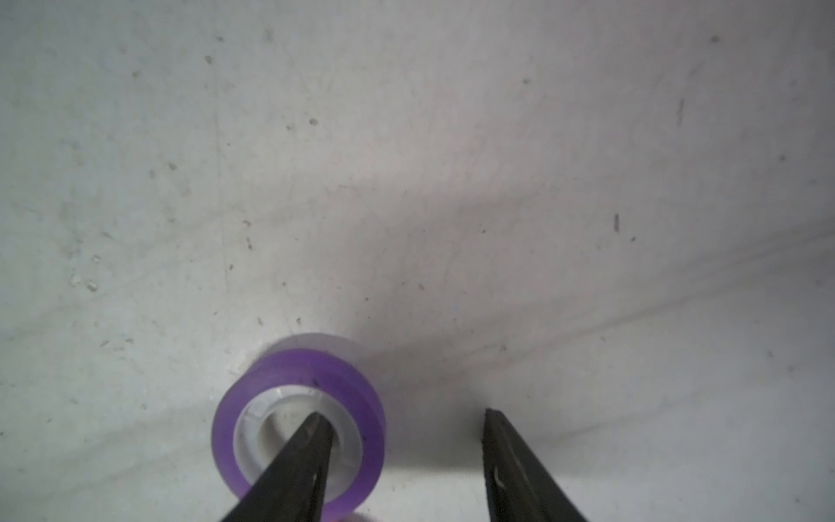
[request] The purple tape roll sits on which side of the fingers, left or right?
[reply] left
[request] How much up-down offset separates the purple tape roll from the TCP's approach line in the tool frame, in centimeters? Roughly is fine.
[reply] up by 3
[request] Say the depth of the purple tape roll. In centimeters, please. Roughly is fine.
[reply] 8
